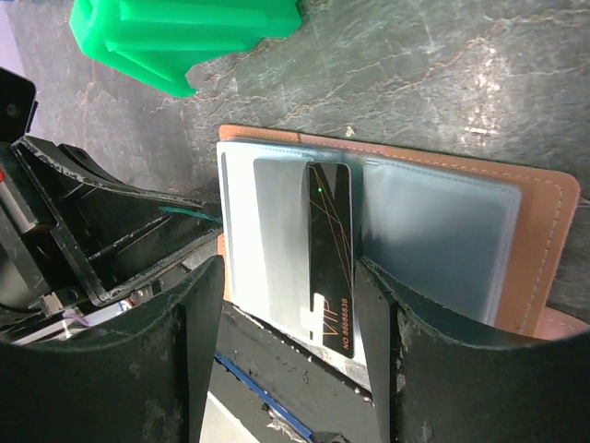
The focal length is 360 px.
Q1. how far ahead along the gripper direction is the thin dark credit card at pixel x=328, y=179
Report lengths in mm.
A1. Around 21 mm.

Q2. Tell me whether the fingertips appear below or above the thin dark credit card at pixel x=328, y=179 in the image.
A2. Below.

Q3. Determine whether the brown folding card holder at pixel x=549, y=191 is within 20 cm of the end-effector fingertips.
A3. Yes.

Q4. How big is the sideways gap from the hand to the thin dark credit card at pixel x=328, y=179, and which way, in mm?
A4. 16 mm right.

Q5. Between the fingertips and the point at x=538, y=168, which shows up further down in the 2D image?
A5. The fingertips.

